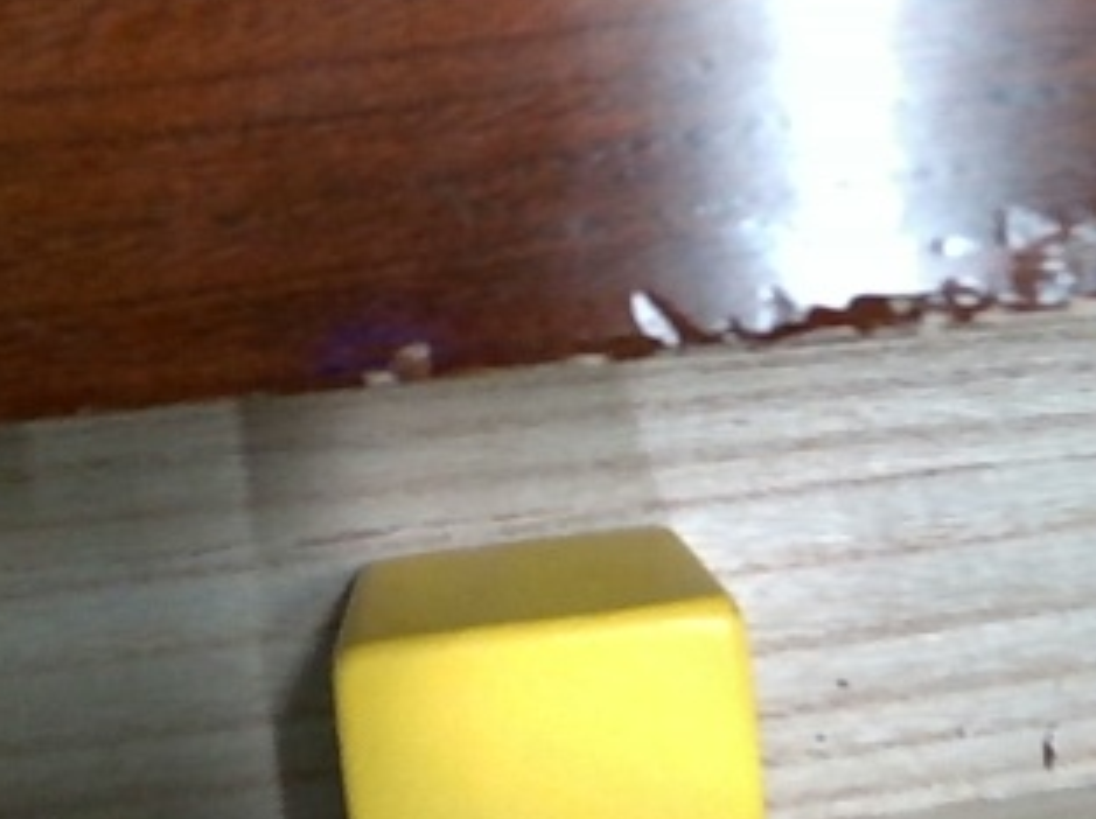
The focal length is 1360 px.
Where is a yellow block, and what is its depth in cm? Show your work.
Pixel: (544, 694)
Edges: (347, 803), (757, 754)
Size in pixels = sqrt((757 - 347)^2 + (803 - 754)^2) = 413 px
True size: about 4.8 cm
Distance from the camera = focal length * true size / size in pixels = 1360 * 4.8 / 413 = 15.8 cm
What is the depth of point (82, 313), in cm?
11.0
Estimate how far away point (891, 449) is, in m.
0.208
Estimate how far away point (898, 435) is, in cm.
20.8
